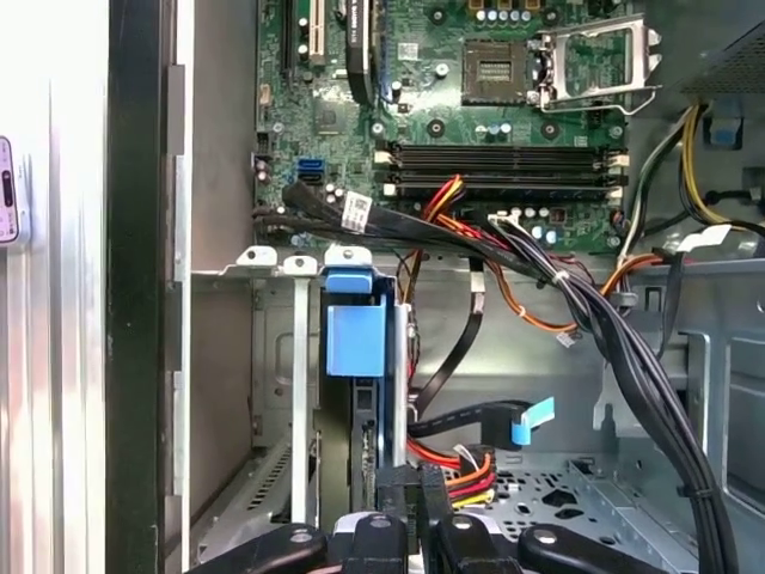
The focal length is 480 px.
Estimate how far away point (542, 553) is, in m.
0.097
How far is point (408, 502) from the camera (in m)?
0.136
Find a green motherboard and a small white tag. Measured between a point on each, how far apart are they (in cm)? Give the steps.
Green motherboard: pixel (450, 56), depth ≈ 31.3 cm
Small white tag: pixel (356, 208), depth ≈ 24.1 cm
Difference across the image ≈ 12.8 cm
Depth difference = 31.3 − 24.1 = 7.2 cm
Straight-line distance = √(difference across the image² + depth difference²) = √(12.8² + 7.2²) = 14.7 cm
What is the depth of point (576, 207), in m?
0.313
